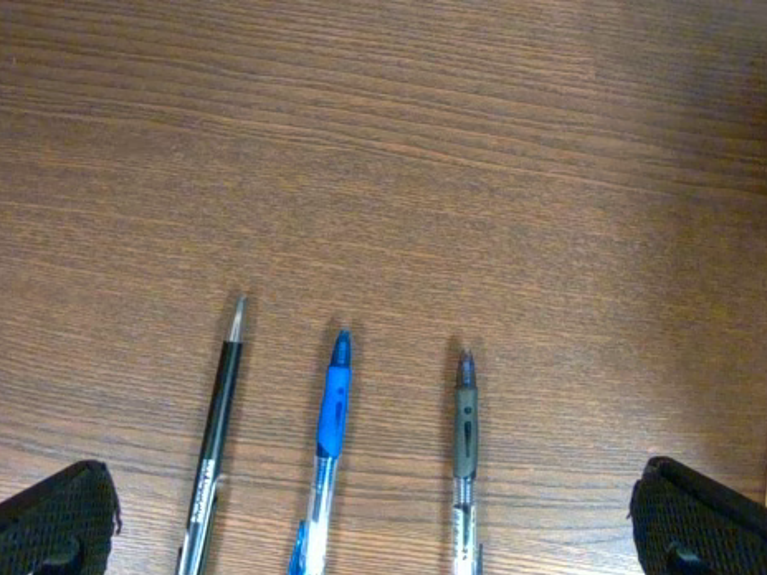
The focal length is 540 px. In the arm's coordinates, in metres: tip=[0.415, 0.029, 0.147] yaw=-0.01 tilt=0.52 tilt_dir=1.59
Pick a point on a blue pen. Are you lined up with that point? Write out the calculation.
Blue pen: pixel (309, 547)
Spot straight below the gripper: (386, 390)
Offset right in the image ~ -0.033 m
Offset up in the image ~ -0.071 m
Image right, in the arm's axes = (cos(yaw), sin(yaw)) = (cos(-0.01), sin(-0.01)) = (1.000, -0.010)
Image up, in the arm's axes = (-sin(yaw), cos(yaw)) = (0.010, 1.000)
Move = offset right * image right + offset up * image up = -0.033 * (1.000, -0.010) + (-0.071) * (0.010, 1.000) = (-0.034, -0.071) m
New position = tip + move = (0.415, 0.029) + (-0.034, -0.071) = (0.381, -0.042) m
Length of the move = sqrt((-0.034)**2 + (-0.071)**2) = 0.079 m
Lined up (within 0.02 m)? 0.079 >= 0.02, so no
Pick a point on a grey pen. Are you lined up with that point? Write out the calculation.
Grey pen: pixel (468, 562)
Spot straight below the gripper: (386, 390)
Offset right in the image ~ 0.039 m
Offset up in the image ~ -0.078 m
Image right, in the arm's axes = (cos(yaw), sin(yaw)) = (cos(-0.01), sin(-0.01)) = (1.000, -0.010)
Image up, in the arm's axes = (-sin(yaw), cos(yaw)) = (0.010, 1.000)
Move = offset right * image right + offset up * image up = 0.039 * (1.000, -0.010) + (-0.078) * (0.010, 1.000) = (0.038, -0.078) m
New position = tip + move = (0.415, 0.029) + (0.038, -0.078) = (0.453, -0.049) m
Length of the move = sqrt(0.038**2 + (-0.078)**2) = 0.087 m
Lined up (within 0.02 m)? 0.087 >= 0.02, so no
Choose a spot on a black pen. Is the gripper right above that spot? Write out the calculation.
Black pen: pixel (204, 498)
Spot straight below the gripper: (386, 390)
Offset right in the image ~ -0.082 m
Offset up in the image ~ -0.049 m
Image right, in the arm's axes = (cos(yaw), sin(yaw)) = (cos(-0.01), sin(-0.01)) = (1.000, -0.010)
Image up, in the arm's axes = (-sin(yaw), cos(yaw)) = (0.010, 1.000)
Move = offset right * image right + offset up * image up = -0.082 * (1.000, -0.010) + (-0.049) * (0.010, 1.000) = (-0.082, -0.048) m
New position = tip + move = (0.415, 0.029) + (-0.082, -0.048) = (0.333, -0.019) m
Length of the move = sqrt((-0.082)**2 + (-0.048)**2) = 0.095 m
Lined up (within 0.02 m)? 0.095 >= 0.02, so no
